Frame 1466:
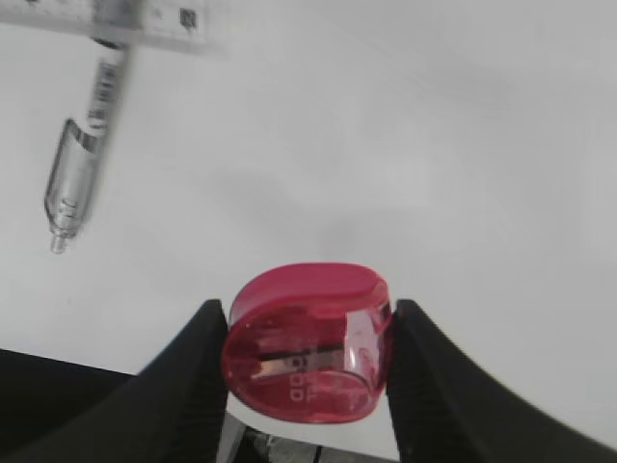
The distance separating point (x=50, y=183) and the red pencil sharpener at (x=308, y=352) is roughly 13.9 centimetres.
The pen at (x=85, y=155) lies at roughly 18.0 centimetres from the camera.
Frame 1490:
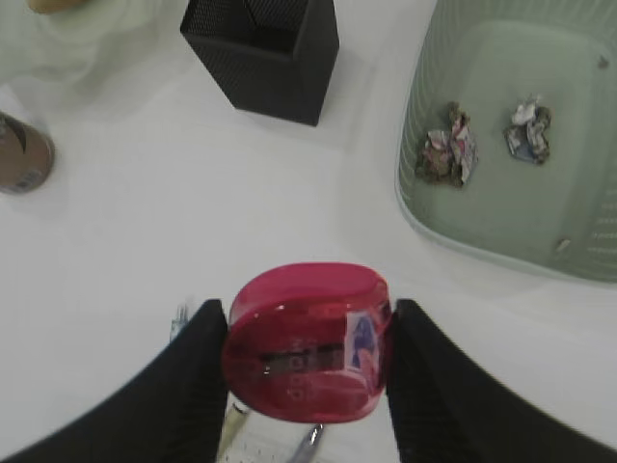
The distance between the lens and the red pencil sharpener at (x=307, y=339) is 10.7 centimetres.
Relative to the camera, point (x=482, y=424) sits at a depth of 6.7 centimetres.
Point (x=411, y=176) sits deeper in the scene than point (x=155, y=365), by 23.6 centimetres.
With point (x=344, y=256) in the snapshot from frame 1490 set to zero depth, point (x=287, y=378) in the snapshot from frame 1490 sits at -23.9 centimetres.
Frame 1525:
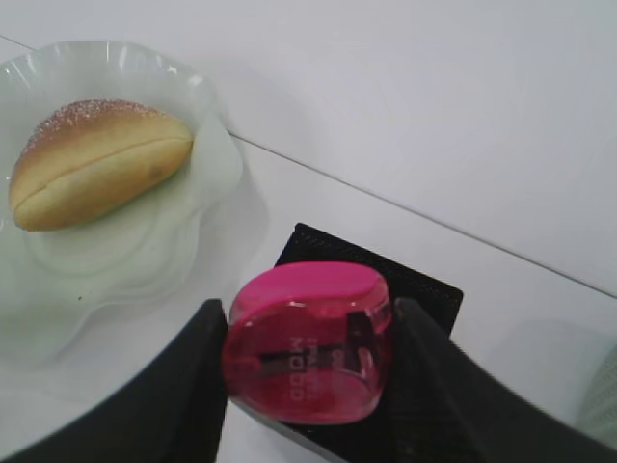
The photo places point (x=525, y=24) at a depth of 39.3 centimetres.
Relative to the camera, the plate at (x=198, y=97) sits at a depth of 32.8 centimetres.
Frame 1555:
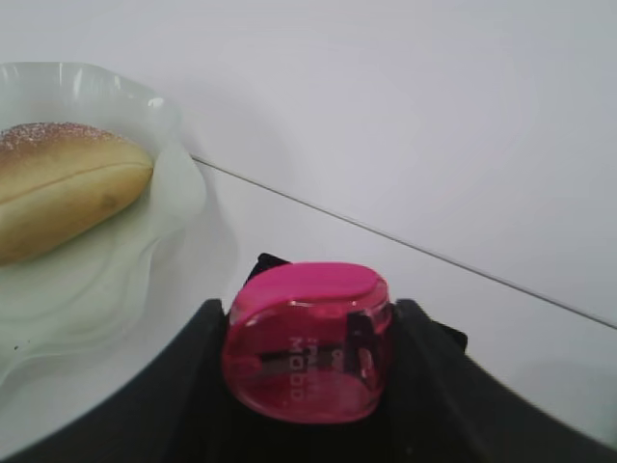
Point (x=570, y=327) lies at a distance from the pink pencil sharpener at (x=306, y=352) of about 20.1 centimetres.
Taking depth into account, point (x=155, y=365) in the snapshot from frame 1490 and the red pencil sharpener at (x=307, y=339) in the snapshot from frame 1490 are 3.5 centimetres apart.
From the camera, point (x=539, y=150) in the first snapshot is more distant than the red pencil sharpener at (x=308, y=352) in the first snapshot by 7.0 centimetres.
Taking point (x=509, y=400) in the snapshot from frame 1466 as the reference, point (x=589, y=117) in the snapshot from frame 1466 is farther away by 9.7 centimetres.
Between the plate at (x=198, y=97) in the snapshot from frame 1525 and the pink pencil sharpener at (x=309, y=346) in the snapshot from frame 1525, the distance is 25.8 centimetres.
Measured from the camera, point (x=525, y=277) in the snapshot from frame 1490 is 32.8 centimetres away.
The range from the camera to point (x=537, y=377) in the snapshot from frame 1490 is 31.5 centimetres.
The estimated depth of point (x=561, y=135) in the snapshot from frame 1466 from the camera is 17.4 centimetres.
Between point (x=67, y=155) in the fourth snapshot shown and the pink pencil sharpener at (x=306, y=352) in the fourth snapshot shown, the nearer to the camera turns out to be the pink pencil sharpener at (x=306, y=352) in the fourth snapshot shown.
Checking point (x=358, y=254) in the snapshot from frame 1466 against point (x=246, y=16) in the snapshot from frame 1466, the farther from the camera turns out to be point (x=358, y=254) in the snapshot from frame 1466.
